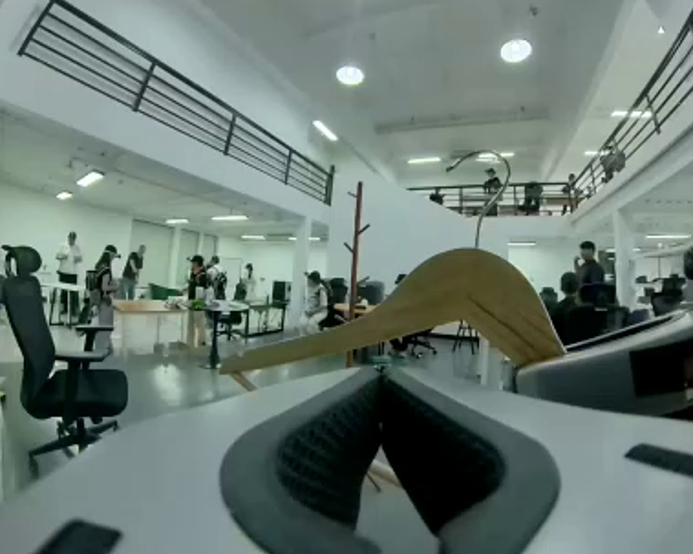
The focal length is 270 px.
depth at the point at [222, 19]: 338 centimetres
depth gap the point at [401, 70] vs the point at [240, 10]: 173 centimetres
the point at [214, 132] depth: 397 centimetres
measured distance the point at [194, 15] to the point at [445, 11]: 436 centimetres
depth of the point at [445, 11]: 340 centimetres
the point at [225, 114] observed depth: 406 centimetres
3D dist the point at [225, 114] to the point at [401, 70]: 395 centimetres
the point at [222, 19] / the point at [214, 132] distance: 211 centimetres
